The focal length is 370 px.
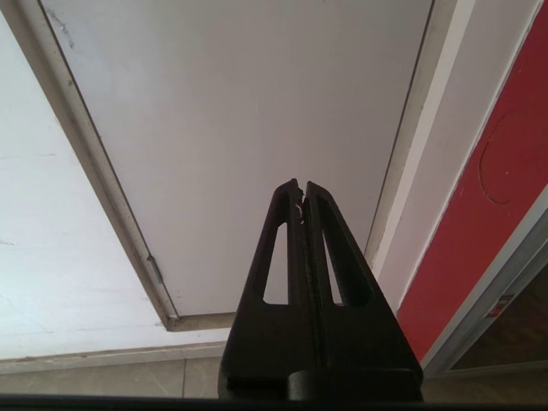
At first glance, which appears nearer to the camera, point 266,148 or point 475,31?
point 475,31

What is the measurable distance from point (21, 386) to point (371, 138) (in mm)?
1306

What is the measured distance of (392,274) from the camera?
881 millimetres

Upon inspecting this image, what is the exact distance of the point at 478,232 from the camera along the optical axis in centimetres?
61.8

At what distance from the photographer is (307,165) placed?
0.689 meters

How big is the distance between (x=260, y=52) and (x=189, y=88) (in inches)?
4.79

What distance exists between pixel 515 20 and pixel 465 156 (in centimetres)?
21.8

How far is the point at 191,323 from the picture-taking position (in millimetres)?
1101

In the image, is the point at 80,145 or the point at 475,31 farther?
the point at 80,145

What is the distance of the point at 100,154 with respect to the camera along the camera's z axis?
0.656m

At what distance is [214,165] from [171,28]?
0.806ft

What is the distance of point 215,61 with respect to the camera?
541 millimetres

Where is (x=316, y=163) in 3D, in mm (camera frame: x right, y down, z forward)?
(80, -77, 687)

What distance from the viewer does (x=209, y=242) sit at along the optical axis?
2.777ft

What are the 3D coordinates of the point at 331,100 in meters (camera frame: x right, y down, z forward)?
(0.092, -0.167, 0.592)

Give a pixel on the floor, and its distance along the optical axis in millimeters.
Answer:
(73, 379), 1171 millimeters

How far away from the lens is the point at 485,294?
24.44 inches

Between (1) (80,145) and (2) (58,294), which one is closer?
(1) (80,145)
